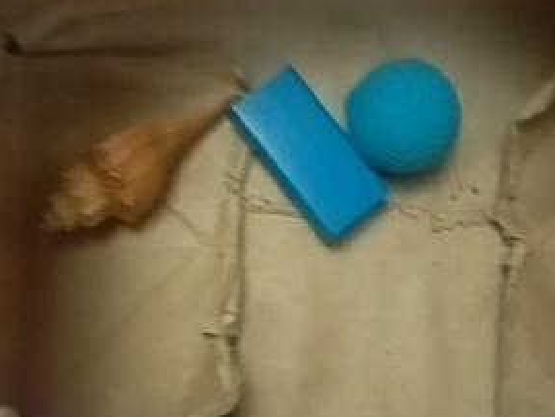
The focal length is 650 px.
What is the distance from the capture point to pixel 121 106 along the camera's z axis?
0.255 metres

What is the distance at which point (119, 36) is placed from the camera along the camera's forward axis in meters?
0.256

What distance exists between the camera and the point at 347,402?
0.776ft

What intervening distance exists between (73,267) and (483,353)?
6.30 inches

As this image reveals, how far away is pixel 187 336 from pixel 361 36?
0.135m

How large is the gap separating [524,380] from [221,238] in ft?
0.416

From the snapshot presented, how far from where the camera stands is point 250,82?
0.256 metres

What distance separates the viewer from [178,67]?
0.844 ft

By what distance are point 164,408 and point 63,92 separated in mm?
129

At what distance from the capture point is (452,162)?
25.3 centimetres

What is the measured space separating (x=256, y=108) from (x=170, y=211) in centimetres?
5.1

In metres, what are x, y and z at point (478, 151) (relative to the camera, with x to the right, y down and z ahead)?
(0.078, -0.023, 0.253)

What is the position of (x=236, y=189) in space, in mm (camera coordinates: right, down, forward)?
(-16, -7, 248)

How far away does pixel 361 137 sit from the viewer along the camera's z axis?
0.229 metres

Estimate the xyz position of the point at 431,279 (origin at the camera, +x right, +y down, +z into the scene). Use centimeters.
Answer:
(5.9, 2.7, 24.5)

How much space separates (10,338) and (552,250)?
0.206 metres

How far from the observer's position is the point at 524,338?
0.238 m

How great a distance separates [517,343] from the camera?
0.238m
